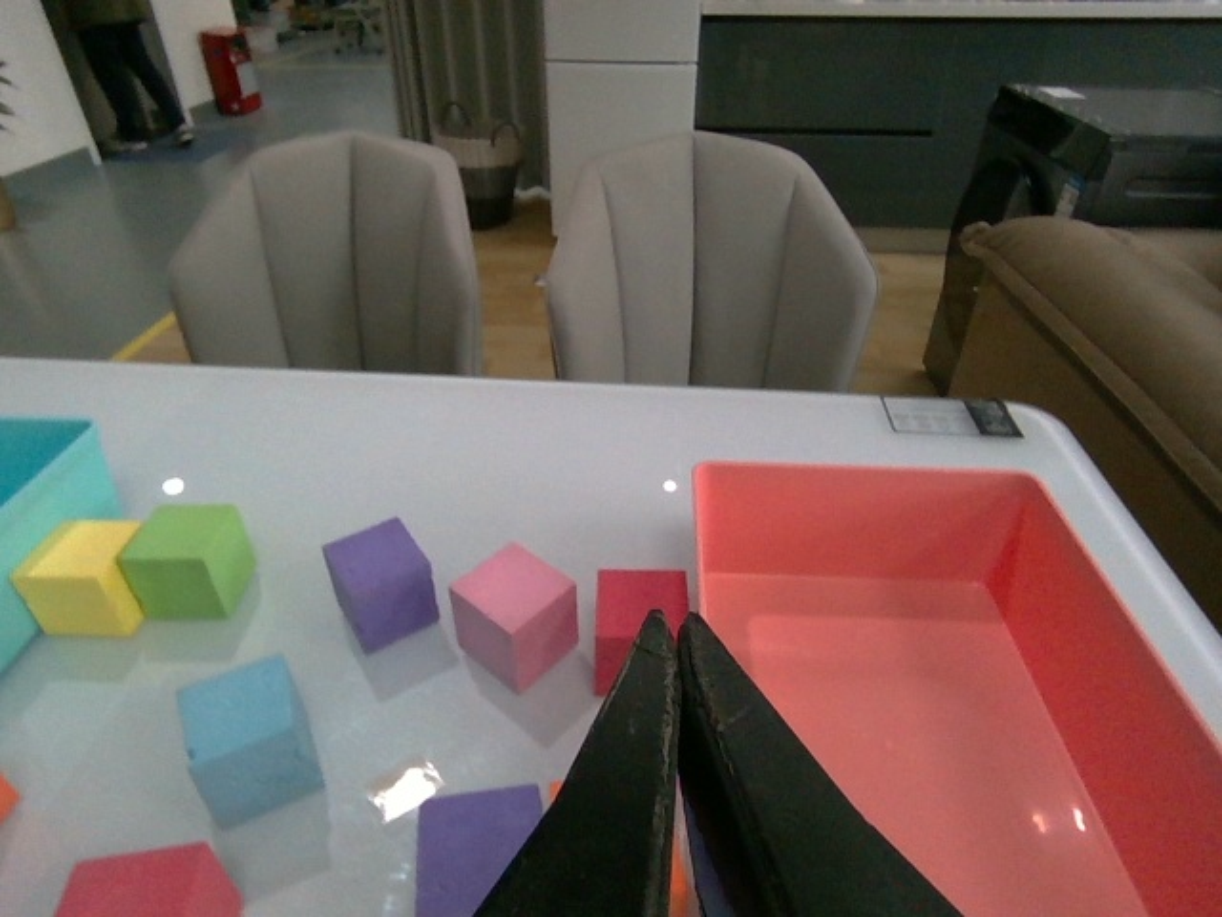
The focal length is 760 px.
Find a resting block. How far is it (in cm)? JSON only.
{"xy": [379, 568], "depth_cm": 51.8}
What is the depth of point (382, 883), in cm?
40.8
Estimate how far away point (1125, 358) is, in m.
1.08
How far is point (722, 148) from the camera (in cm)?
103.7
